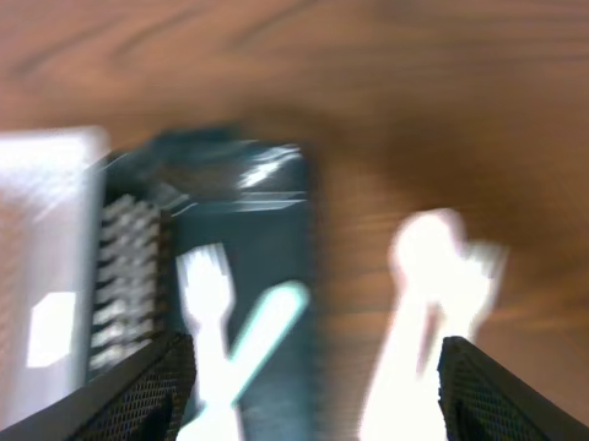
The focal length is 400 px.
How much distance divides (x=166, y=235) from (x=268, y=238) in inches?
3.04

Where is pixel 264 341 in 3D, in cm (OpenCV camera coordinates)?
(-2.1, 8.5, 28.1)

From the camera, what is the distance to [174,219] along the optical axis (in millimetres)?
307

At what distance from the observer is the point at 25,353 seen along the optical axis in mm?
309

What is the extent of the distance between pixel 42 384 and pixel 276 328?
18.1 centimetres

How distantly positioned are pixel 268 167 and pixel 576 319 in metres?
0.229

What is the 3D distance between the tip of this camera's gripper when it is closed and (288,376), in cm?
19.5

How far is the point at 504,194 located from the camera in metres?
0.281

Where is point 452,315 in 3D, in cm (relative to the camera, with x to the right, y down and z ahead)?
(10.9, 6.6, 27.0)

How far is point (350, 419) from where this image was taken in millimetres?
267

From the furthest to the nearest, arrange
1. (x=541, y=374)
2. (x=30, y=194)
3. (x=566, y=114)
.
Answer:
1. (x=30, y=194)
2. (x=566, y=114)
3. (x=541, y=374)

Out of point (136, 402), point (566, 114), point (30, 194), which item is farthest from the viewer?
point (30, 194)

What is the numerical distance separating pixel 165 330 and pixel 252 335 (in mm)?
64

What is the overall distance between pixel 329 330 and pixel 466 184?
0.146m

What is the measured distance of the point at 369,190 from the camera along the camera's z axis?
29.7cm

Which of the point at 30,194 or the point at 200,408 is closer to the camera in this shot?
the point at 200,408

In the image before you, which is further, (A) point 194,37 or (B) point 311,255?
(A) point 194,37

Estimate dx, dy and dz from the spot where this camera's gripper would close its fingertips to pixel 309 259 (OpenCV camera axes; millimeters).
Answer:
(7, -6, 195)

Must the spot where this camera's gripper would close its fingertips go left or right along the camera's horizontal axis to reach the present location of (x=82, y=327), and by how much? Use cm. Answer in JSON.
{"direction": "left", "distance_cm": 12.2}

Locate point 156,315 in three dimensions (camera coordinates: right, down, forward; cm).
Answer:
(-9.8, 6.8, 28.9)

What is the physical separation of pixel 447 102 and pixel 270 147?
0.162 m

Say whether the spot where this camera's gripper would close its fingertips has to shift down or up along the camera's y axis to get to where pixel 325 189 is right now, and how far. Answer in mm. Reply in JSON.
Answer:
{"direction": "up", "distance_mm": 58}

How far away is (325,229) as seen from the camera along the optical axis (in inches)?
11.64

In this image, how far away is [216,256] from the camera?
0.979ft

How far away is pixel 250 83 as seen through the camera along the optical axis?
329 mm

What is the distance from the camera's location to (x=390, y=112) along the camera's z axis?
30.7 centimetres

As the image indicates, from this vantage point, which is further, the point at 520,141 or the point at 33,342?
the point at 33,342
